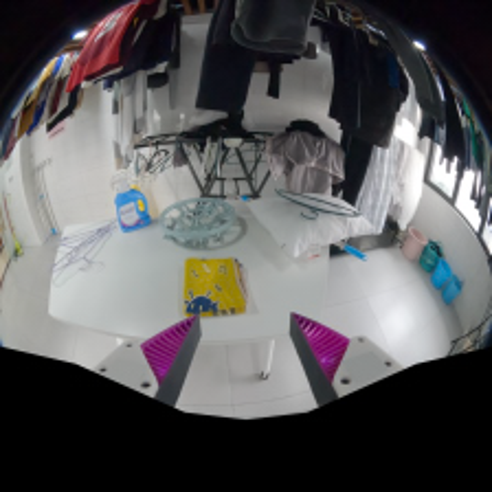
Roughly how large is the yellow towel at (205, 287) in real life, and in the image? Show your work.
Actual size ≈ 16.5 cm
Endpoints: (185, 287), (242, 287)
Size in the image = 242 - 185 = 57 px
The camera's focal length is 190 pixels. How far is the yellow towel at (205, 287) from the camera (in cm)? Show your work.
Depth = focal length × actual size / size in the image = 190 × 16.5 / 57 = 55.0 cm
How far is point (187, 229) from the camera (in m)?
0.707
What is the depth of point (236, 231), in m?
0.803
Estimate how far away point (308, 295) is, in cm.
55.4
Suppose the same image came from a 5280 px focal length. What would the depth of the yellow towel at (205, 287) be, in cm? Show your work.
Depth = focal length × actual size / size in the image = 5280 × 16.5 / 57 = 1528.4 cm
